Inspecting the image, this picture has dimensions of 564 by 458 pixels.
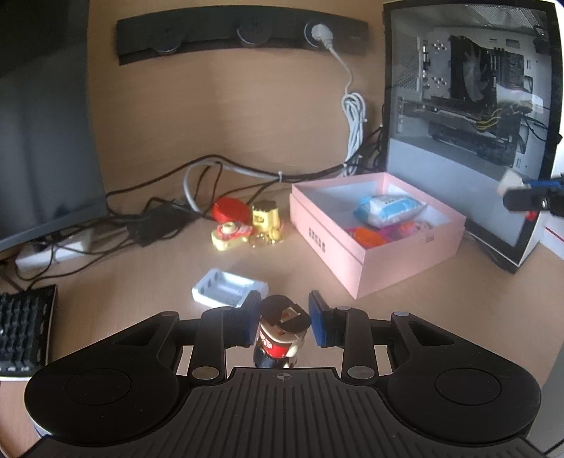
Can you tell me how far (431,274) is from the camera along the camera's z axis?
0.305 m

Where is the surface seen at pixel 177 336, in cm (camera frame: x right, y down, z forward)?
(-3.9, 3.8, 8.5)

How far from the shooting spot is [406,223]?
35.8cm

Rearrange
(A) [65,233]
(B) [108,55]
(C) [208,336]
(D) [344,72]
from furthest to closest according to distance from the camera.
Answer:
(D) [344,72] > (A) [65,233] > (B) [108,55] > (C) [208,336]

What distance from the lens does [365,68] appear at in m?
0.481

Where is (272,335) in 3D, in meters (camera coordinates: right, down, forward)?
(-0.005, 0.052, 0.124)

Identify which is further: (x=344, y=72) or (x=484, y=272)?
(x=344, y=72)

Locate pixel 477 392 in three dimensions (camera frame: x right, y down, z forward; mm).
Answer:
(48, 39, 42)

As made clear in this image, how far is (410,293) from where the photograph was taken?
28.0 cm

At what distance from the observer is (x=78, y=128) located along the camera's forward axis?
0.232 meters

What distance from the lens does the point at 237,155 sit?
1.554 ft

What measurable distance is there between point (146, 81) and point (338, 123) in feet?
1.282

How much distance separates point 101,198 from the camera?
0.278m

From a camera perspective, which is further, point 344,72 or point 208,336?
point 344,72

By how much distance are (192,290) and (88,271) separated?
20.5 centimetres

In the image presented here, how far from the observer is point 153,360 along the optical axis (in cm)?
6.1

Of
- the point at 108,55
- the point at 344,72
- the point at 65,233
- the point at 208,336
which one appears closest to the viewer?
the point at 208,336

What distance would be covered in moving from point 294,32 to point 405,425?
52.8 cm

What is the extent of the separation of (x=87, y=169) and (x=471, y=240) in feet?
1.924

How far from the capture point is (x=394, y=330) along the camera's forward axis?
0.085 m

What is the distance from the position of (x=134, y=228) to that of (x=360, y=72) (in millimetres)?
544

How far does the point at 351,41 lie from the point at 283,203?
0.375 meters

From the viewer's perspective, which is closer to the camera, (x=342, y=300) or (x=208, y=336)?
(x=208, y=336)
